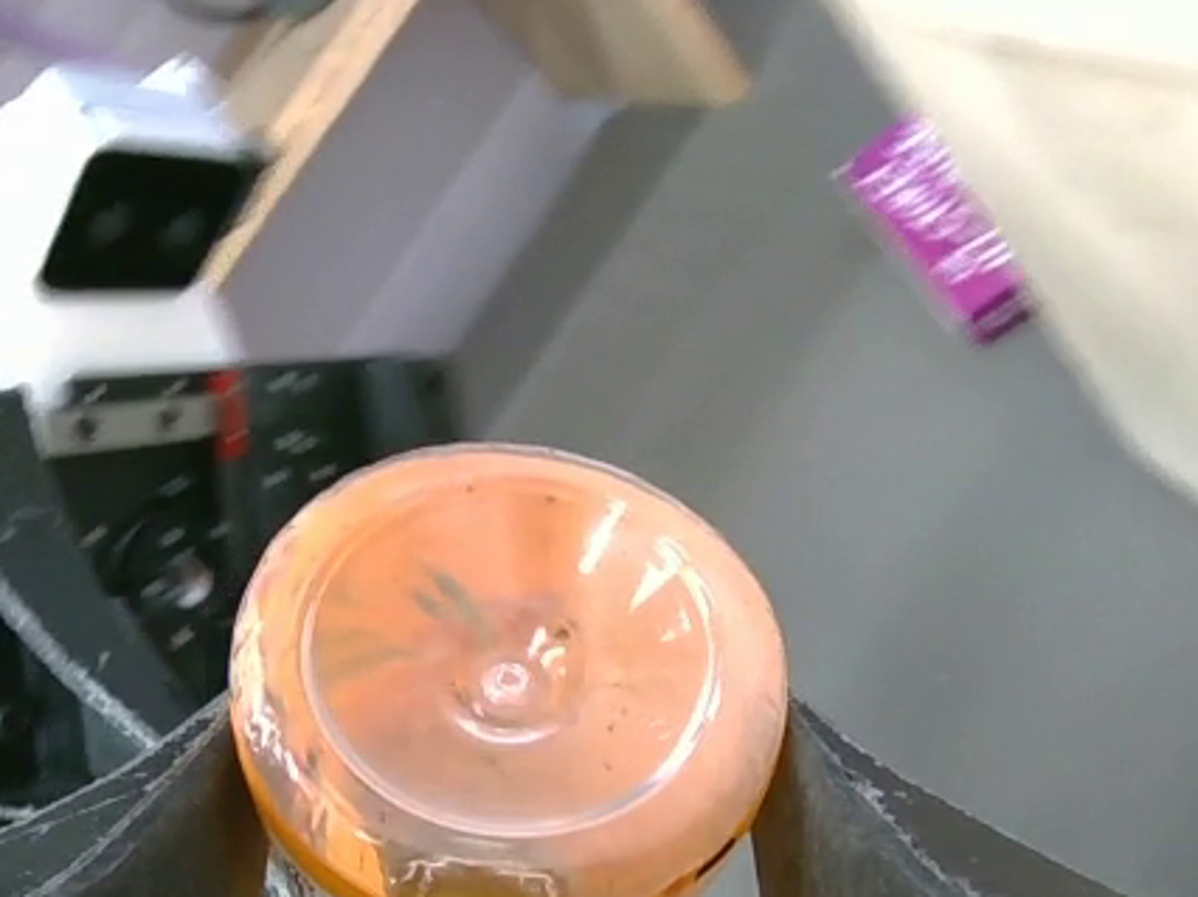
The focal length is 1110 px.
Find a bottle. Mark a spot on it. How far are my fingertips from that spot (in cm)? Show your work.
Where the fingertips would meet: at (517, 710), depth: about 14.9 cm
Bottle: at (510, 676), depth: about 12.1 cm
Ahead = object depth - fingertip depth = 12.1 - 14.9 = -2.8 cm
Right of the fingertips: about 0.0 cm
Down from the fingertips: about -0.7 cm
Straight-line distance = sqrt(ahead^2 + right^2 + down^2) = sqrt((-2.8)^2 + 0.0^2 + (-0.7)^2) = 2.9 cm
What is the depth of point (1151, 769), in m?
0.365
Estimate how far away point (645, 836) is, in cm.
10.9
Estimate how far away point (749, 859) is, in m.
0.447
